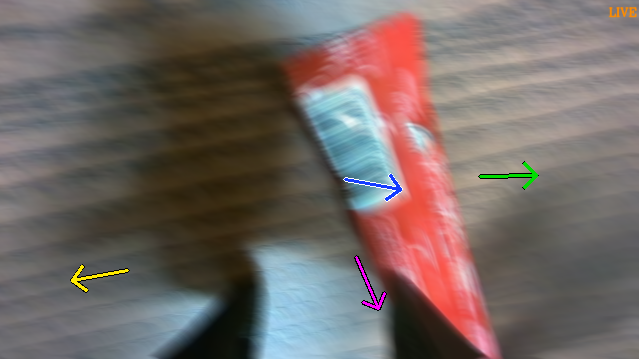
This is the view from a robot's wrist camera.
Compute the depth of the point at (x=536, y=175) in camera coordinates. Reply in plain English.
From the lens, the point at (x=536, y=175) is about 10.8 centimeters away.

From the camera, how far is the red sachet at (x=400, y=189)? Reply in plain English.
The red sachet at (x=400, y=189) has a depth from the camera of 8.8 centimeters.

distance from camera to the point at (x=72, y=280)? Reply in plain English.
In this image, the depth of the point at (x=72, y=280) is roughly 8.3 centimeters.

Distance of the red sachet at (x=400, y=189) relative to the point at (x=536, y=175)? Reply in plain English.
From the point at (x=536, y=175) to the red sachet at (x=400, y=189) it is 5.4 centimeters.

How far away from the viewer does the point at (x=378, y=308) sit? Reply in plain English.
Seen from the camera, the point at (x=378, y=308) lies at a depth of 11.0 centimeters.

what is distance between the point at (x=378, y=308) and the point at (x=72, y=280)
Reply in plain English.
Going straight from the point at (x=378, y=308) to the point at (x=72, y=280) covers 9.0 centimeters.

